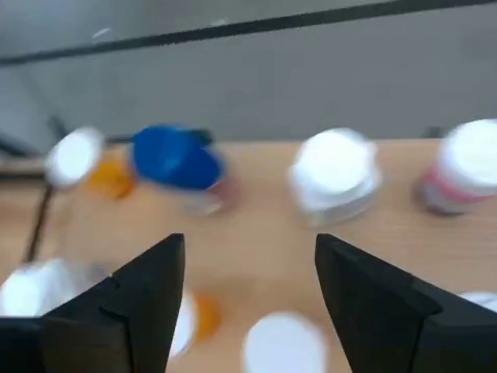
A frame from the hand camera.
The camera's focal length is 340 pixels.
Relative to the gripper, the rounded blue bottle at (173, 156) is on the left.
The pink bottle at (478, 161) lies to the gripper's right.
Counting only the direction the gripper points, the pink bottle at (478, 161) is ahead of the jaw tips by 7 centimetres.
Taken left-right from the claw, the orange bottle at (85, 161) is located 12 centimetres left.
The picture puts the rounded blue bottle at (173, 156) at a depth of 22 centimetres.
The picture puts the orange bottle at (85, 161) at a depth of 27 centimetres.
